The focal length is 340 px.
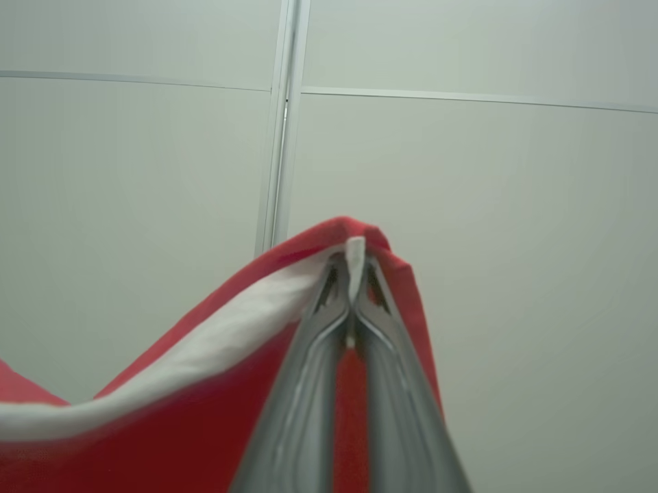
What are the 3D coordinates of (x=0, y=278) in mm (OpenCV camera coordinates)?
(-810, 79, 857)

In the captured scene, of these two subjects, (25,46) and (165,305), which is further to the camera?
(25,46)

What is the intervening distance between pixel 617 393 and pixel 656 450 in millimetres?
155

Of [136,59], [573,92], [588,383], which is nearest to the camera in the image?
[588,383]

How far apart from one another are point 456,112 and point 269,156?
0.501 m

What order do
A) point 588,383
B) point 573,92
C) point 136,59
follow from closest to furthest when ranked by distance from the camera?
point 588,383 < point 573,92 < point 136,59

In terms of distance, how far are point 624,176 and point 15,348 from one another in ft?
5.144

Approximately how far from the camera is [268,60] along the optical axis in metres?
0.925

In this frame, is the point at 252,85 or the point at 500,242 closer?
the point at 500,242

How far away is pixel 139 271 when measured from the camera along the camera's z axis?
0.847 meters

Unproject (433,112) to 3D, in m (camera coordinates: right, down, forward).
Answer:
(0.275, -0.352, 0.854)

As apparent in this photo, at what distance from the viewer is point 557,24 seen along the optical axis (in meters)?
0.853

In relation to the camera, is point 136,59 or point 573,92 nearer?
point 573,92

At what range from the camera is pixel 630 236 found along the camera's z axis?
2.502 ft

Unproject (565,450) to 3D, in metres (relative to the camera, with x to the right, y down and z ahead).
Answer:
(0.537, 0.468, 0.708)

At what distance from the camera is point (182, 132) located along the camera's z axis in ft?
2.961

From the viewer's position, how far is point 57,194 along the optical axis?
884 millimetres

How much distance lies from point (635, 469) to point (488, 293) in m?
0.520

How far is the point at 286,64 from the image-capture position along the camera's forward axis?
915 mm

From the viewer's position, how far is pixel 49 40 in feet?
3.150

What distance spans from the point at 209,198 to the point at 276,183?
173 millimetres

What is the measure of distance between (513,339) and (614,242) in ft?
1.172

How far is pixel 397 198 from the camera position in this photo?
0.833 m
